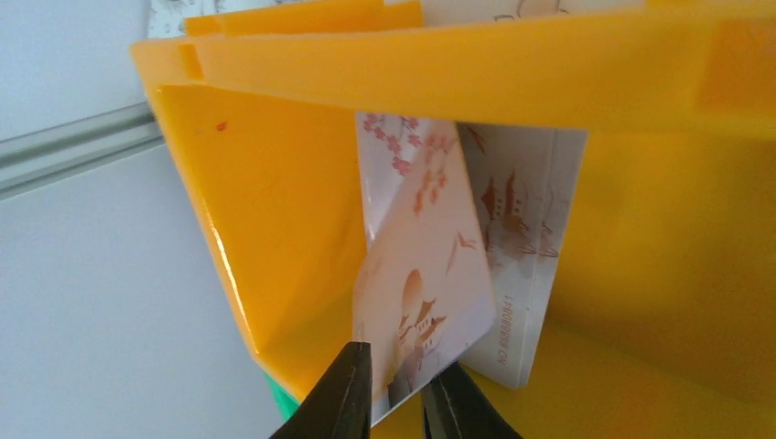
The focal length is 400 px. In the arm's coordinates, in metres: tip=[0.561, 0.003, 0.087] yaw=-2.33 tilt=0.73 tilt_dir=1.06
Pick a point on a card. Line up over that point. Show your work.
Card: at (424, 306)
Going straight down, the gripper lands at: (397, 361)
Error right in the image ≈ 0.003 m
Error up in the image ≈ 0.018 m
Image right, in the arm's axes = (cos(yaw), sin(yaw)) = (cos(-2.33), sin(-2.33)) = (-0.688, -0.725)
Image up, in the arm's axes = (-sin(yaw), cos(yaw)) = (0.725, -0.688)
Move = error right × image right + error up × image up = 0.003 × (-0.688, -0.725) + 0.018 × (0.725, -0.688) = (0.011, -0.015) m
New position = tip + move = (0.561, 0.003) + (0.011, -0.015) = (0.572, -0.012) m
Distance to move = √(0.011² + (-0.015)²) = 0.019 m
Lined up before moving (within 0.02 m)? 0.019 < 0.02, so yes
